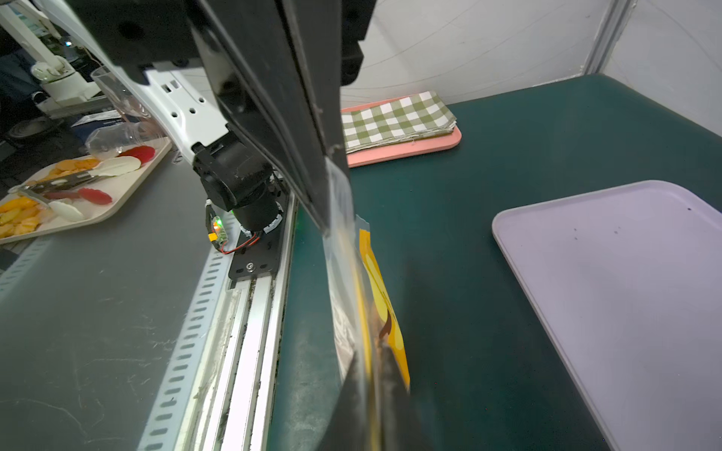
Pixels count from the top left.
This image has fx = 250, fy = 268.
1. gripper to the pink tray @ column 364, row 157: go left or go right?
It's left for the pink tray @ column 364, row 157.
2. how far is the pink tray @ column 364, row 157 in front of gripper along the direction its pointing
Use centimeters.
Approx. 43.8 centimeters.
